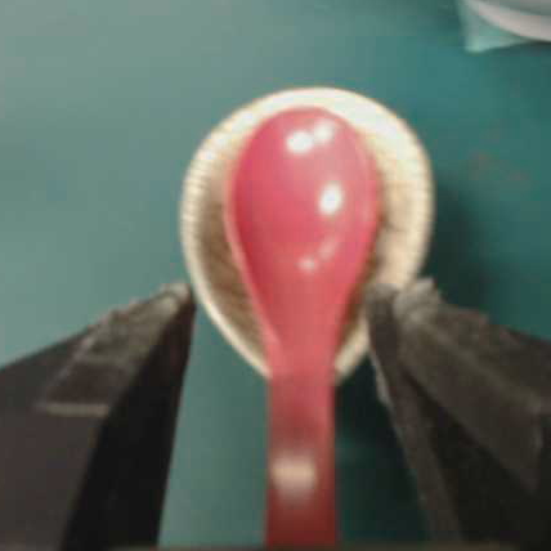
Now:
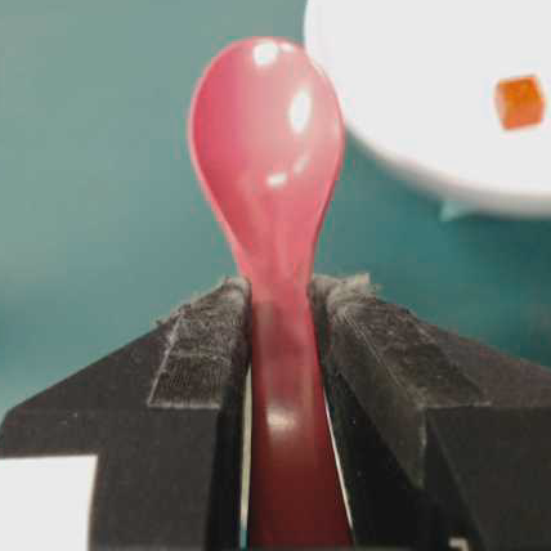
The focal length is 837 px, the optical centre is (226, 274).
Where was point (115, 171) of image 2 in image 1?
[88, 8]
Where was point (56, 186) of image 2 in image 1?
[18, 23]
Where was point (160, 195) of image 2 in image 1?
[140, 30]
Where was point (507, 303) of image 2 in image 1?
[549, 136]
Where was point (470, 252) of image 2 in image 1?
[504, 85]
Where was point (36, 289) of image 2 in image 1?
out of view
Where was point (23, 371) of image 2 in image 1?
out of view
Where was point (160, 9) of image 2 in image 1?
out of view
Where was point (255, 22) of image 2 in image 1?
out of view
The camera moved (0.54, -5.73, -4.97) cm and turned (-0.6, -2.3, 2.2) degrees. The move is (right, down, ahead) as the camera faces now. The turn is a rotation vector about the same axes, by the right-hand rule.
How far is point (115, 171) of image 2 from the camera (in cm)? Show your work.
In image 1: (88, 8)
Lens distortion: small
With the camera's turn undone = (88, 8) rotated by (0.6, 2.3, -2.2) degrees = (112, 5)
Disparity in y = 5 - 171 = -166 px
Pixels from centre = 5 - 274 = -269 px
Depth = (focal length × move down - pixels from centre × move ahead) / disparity = (837 × (-5.73) - (-269) × (-4.97)) / (-166) = (-4796.01 - 1336.93) / (-166) = -6132.94 / (-166) = 36.9 cm
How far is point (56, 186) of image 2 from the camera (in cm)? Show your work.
In image 1: (18, 23)
Lens distortion: small
With the camera's turn undone = (18, 23) rotated by (0.6, 2.3, -2.2) degrees = (43, 23)
Disparity in y = 23 - 186 = -163 px
Pixels from centre = 23 - 274 = -251 px
Depth = (focal length × move down - pixels from centre × move ahead) / disparity = (837 × (-5.73) - (-251) × (-4.97)) / (-163) = (-4796.01 - 1247.47) / (-163) = -6043.48 / (-163) = 37.1 cm
